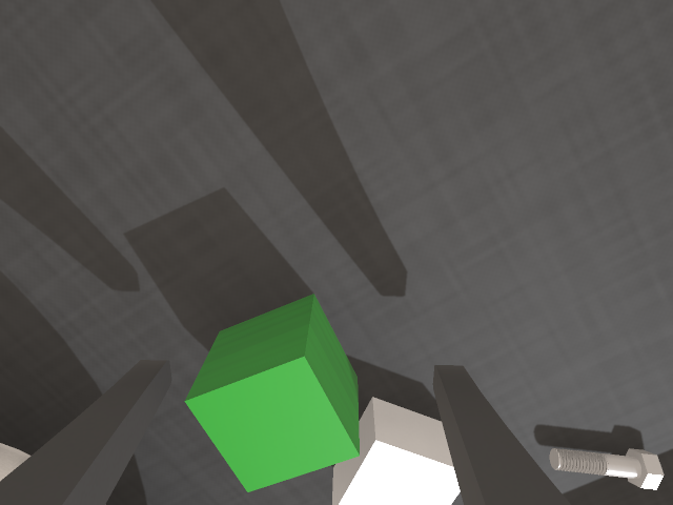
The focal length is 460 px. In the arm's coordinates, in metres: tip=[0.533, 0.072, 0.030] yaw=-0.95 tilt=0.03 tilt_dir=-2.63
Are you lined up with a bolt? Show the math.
Bolt: at (626, 465)
Spot straight below the gripper: (307, 336)
Gap right in the picture ≈ 0.091 m
Gap up in the picture ≈ -0.037 m
Picture right, in the arm's axes = (cos(yaw), sin(yaw)) = (cos(-0.95), sin(-0.95)) = (0.582, -0.813)
Picture up, in the arm's axes = (-sin(yaw), cos(yaw)) = (0.813, 0.582)
Move = gap right * picture right + gap up * picture up = 0.091 * (0.582, -0.813) + (-0.037) * (0.813, 0.582) = (0.023, -0.096) m
New position = tip + move = (0.533, 0.072) + (0.023, -0.096) = (0.556, -0.024) m
Distance to move = sqrt(0.023^2 + (-0.096)^2) = 0.099 m
Lined up (within 0.02 m)? 0.099 >= 0.02, so no
